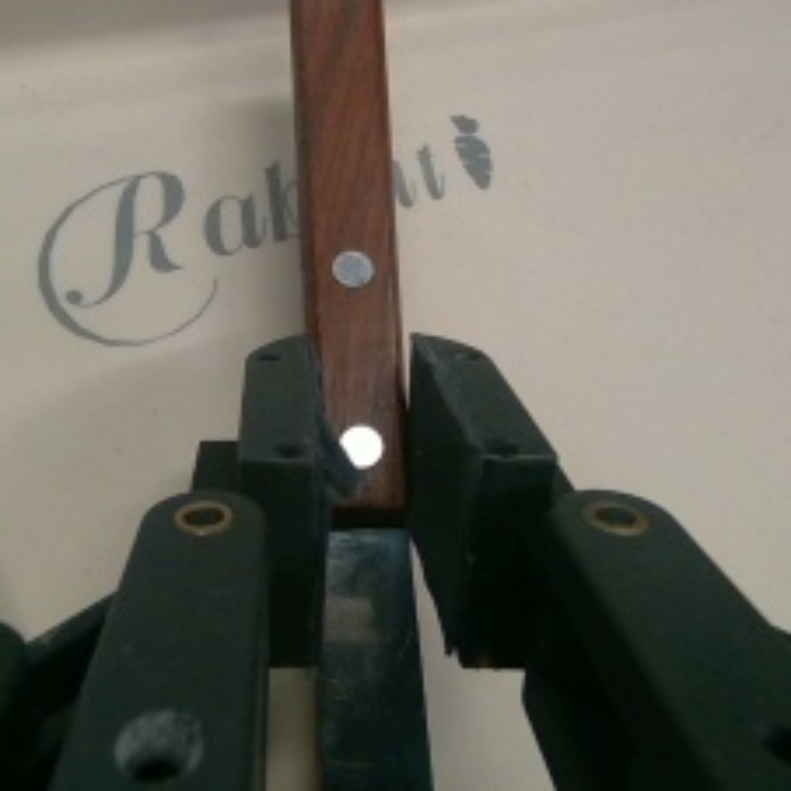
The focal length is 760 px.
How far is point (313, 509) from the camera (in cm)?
7.7
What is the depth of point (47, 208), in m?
0.127
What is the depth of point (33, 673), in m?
0.062
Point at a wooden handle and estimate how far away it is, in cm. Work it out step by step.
Location: (341, 120)
Edge pixels: (302, 253), (393, 247)
Apparent span = √((393 - 302)² + (253 - 247)²) = 91 px
Real span ≈ 1.3 cm
Distance = focal length × real span / apparent span = 760 × 1.3 / 91 = 10.9 cm
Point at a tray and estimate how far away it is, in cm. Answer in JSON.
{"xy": [719, 253], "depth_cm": 17.2}
